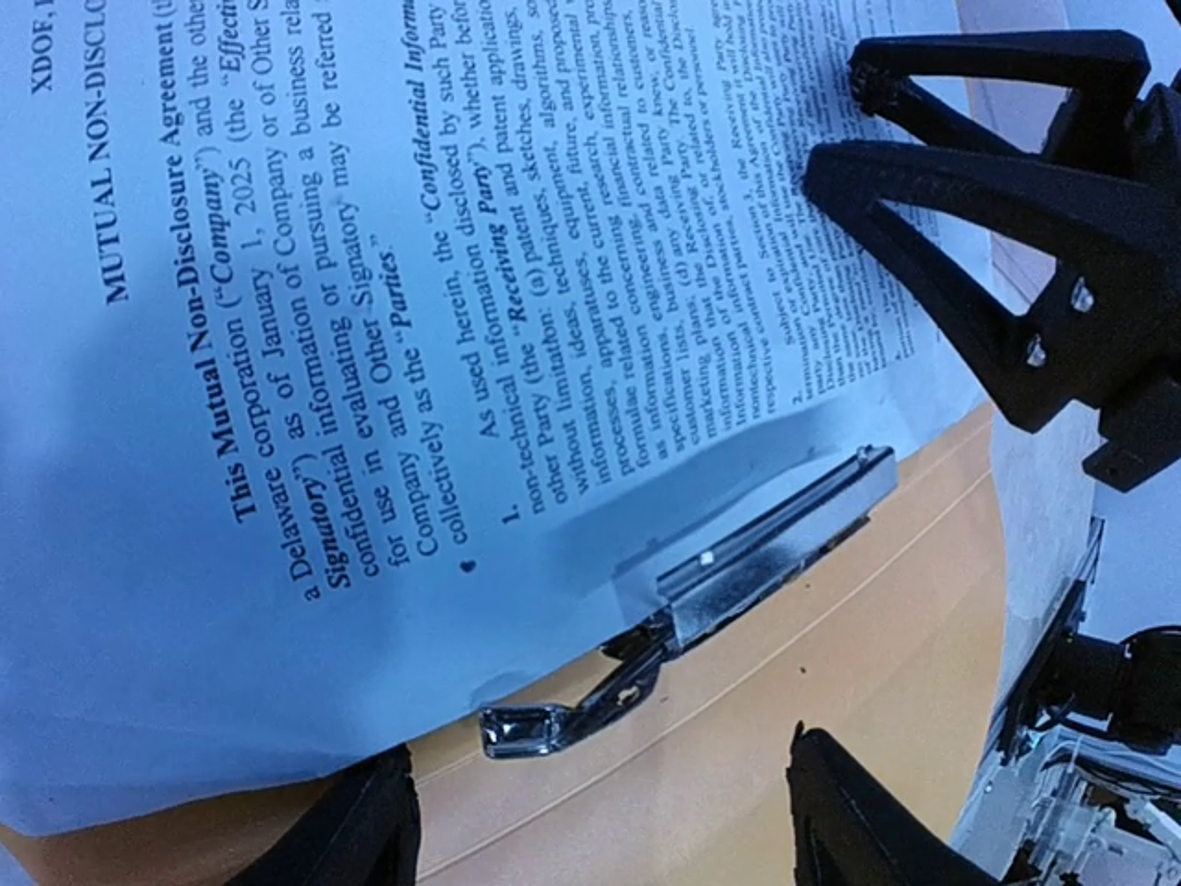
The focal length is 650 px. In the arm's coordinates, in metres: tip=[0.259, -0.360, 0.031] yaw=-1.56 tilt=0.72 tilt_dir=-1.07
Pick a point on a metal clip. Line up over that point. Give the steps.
Metal clip: pixel (731, 576)
Where the gripper would land: (533, 718)
Error right in the picture ~ 0.031 m
Error up in the picture ~ 0.024 m
Picture right, in the arm's axes = (cos(yaw), sin(yaw)) = (cos(-1.56), sin(-1.56)) = (0.011, -1.000)
Picture up, in the arm's axes = (-sin(yaw), cos(yaw)) = (1.000, 0.011)
Move = error right * picture right + error up * picture up = 0.031 * (0.011, -1.000) + 0.024 * (1.000, 0.011) = (0.024, -0.031) m
Target = tip + move = (0.259, -0.360) + (0.024, -0.031) = (0.283, -0.391) m
Length of the move = sqrt(0.024**2 + (-0.031)**2) = 0.039 m
Lined up already (within 0.02 m)? 0.039 >= 0.02, so no
